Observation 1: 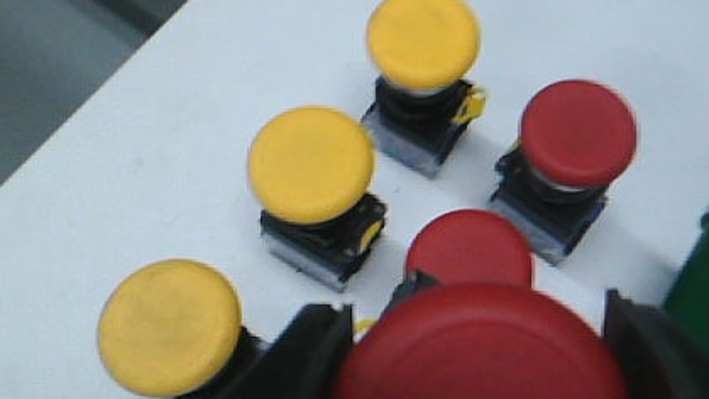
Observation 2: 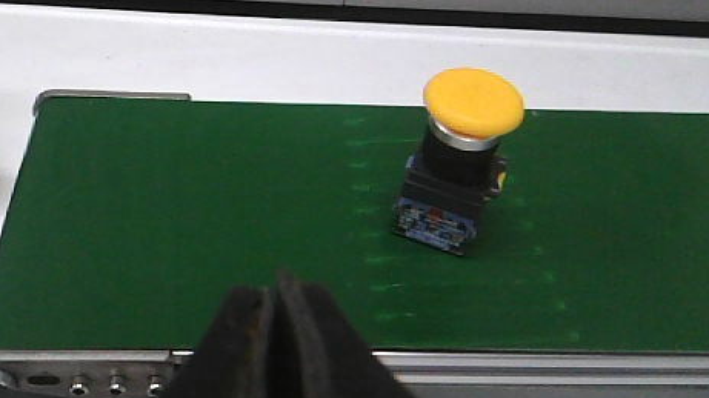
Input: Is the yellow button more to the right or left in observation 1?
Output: left
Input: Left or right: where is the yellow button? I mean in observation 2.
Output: right
